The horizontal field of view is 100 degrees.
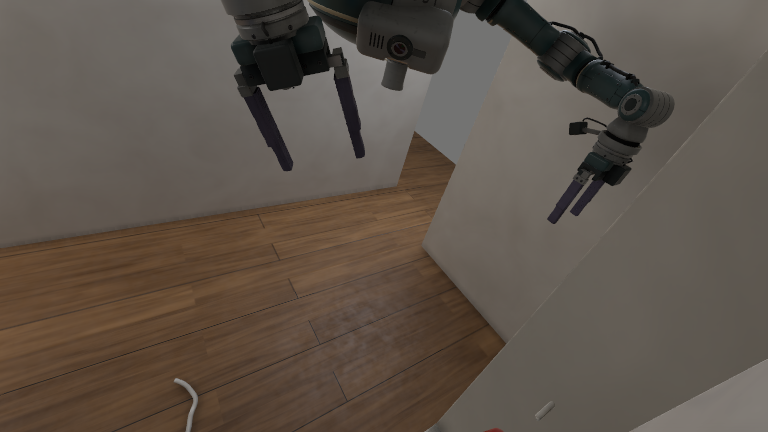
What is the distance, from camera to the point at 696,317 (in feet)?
0.69

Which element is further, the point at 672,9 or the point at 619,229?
the point at 672,9

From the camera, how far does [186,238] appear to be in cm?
180.9

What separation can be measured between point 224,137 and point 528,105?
1515 millimetres

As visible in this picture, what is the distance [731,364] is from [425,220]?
7.501 feet

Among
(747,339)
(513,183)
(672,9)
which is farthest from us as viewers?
(513,183)

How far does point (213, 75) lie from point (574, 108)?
158.3 centimetres

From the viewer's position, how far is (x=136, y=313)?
143.0cm

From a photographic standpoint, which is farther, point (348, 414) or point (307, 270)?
point (307, 270)

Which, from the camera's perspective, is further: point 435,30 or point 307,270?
point 307,270

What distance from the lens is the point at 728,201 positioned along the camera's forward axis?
0.618 feet

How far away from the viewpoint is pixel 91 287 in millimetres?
1471

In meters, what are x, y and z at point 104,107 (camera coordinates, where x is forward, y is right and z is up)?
(1.381, -1.184, 0.460)

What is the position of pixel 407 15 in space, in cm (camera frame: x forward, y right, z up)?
(47.7, 3.4, 29.4)

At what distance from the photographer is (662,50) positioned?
3.435 ft

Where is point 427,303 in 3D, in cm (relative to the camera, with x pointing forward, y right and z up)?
(186.6, 24.9, -50.1)

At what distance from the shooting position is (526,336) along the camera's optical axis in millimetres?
318

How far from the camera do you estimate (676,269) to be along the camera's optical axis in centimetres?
21.3

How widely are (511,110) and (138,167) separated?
1.82m

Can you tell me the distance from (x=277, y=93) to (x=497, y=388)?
1749 mm

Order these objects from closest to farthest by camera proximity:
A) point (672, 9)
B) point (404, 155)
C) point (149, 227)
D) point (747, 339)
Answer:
point (747, 339) < point (672, 9) < point (149, 227) < point (404, 155)

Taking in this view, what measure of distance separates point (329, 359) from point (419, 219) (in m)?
1.28

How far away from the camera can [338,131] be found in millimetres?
2091
